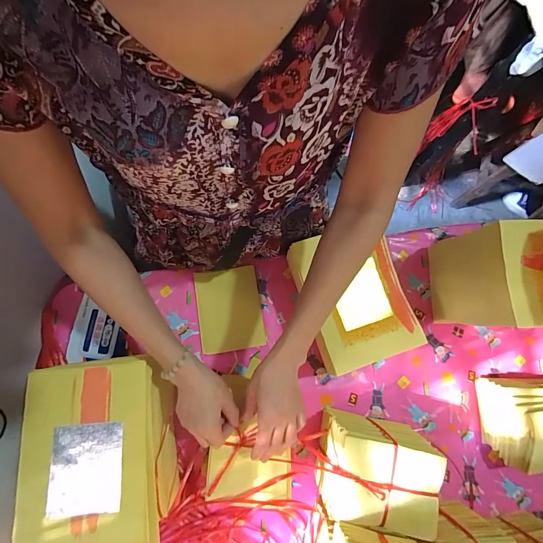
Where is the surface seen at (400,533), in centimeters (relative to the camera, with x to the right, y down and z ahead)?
(19.0, 38.7, 47.3)

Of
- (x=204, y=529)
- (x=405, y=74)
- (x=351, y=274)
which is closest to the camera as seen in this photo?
(x=405, y=74)

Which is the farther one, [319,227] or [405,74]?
[319,227]

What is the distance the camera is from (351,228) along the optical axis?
368 millimetres

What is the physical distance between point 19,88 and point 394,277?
532mm

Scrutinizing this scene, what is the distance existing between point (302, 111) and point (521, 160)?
1311 millimetres

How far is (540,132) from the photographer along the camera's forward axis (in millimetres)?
1086

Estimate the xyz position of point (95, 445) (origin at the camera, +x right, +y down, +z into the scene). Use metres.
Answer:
(-0.234, 0.231, 0.424)

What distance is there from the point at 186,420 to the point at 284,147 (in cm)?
37.4

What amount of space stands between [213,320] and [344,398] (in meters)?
0.29

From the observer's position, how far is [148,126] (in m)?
0.23

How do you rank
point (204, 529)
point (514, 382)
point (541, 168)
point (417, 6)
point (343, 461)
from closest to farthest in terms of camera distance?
point (417, 6) < point (343, 461) < point (204, 529) < point (514, 382) < point (541, 168)

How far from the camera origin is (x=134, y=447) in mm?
427

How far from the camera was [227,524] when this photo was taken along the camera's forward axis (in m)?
0.56

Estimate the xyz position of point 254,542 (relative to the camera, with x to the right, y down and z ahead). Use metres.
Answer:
(-0.030, 0.473, 0.557)

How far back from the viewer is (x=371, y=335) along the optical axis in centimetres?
53.8

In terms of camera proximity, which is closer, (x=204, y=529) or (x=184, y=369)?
(x=184, y=369)

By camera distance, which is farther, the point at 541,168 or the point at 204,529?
the point at 541,168

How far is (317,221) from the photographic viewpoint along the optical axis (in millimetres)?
538

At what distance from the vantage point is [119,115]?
218 mm

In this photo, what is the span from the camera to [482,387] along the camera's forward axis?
0.62m

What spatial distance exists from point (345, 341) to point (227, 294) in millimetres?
242

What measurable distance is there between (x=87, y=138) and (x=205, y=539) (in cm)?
63.3
